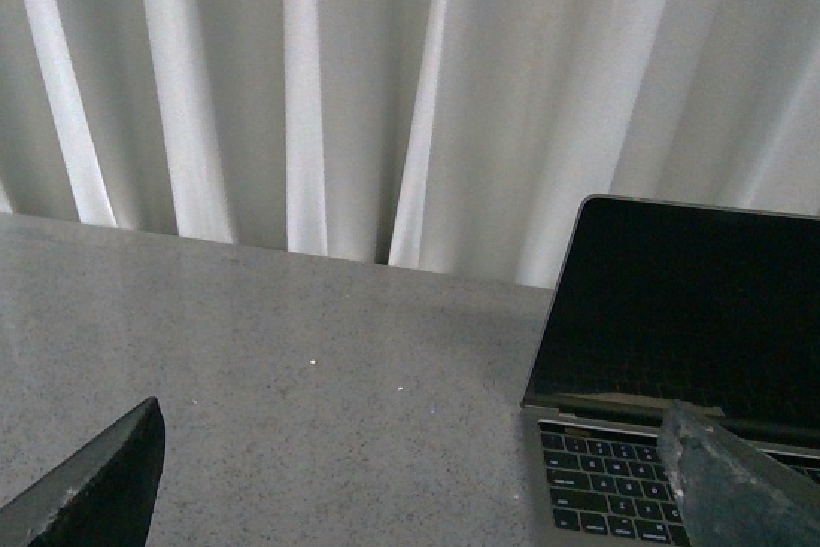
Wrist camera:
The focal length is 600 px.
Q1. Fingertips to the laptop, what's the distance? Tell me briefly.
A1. I'd put it at 395 mm.

